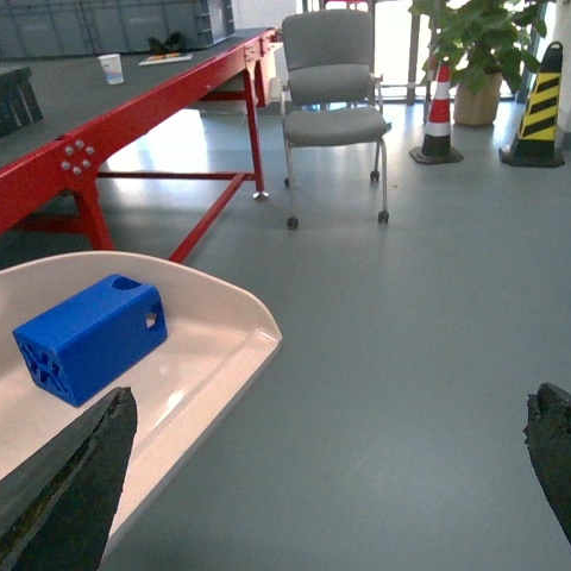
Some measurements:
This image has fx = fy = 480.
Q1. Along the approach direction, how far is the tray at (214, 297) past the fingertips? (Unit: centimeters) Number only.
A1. 21.3

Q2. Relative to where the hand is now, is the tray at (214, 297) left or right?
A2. left

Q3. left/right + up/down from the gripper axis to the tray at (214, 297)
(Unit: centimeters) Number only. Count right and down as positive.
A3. [-5.9, 10.0]

